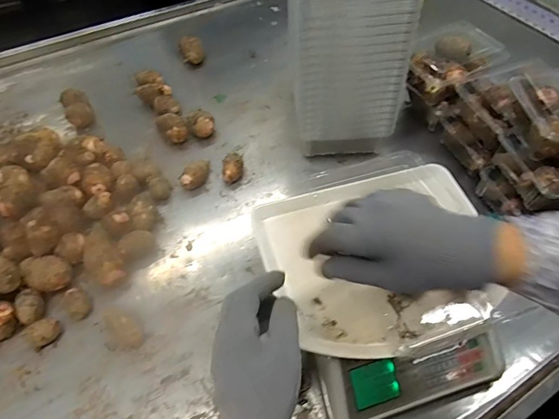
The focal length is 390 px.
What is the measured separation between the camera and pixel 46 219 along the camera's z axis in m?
0.597

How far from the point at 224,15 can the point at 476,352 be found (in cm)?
98.3

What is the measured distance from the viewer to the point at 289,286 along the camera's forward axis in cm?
47.3

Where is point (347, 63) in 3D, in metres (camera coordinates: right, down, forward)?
(0.106, -0.228, 0.601)

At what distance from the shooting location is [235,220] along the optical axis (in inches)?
26.30

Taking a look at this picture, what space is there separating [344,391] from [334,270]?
217mm

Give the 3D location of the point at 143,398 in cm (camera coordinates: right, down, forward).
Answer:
(-17.9, 24.9, 50.8)

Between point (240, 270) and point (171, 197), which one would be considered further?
point (171, 197)

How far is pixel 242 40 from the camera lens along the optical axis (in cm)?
99.6

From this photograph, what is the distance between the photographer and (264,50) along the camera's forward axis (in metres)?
0.956

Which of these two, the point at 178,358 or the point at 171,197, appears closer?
the point at 178,358

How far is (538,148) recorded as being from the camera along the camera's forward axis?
544mm

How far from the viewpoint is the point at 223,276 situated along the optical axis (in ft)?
1.975

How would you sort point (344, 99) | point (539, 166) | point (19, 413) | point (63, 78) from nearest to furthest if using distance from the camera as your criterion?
1. point (19, 413)
2. point (539, 166)
3. point (344, 99)
4. point (63, 78)

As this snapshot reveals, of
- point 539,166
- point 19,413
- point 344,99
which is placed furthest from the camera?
point 344,99

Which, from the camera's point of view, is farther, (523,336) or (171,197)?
(171,197)

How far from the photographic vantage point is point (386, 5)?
0.542 metres

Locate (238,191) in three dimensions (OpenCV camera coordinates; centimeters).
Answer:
(-7.5, -3.3, 70.6)

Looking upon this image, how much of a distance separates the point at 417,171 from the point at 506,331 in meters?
0.255

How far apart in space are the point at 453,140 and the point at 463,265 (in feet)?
1.661

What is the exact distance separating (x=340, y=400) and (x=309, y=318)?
0.109 m

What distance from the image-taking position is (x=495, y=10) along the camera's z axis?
103.6cm

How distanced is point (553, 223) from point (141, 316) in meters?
0.513
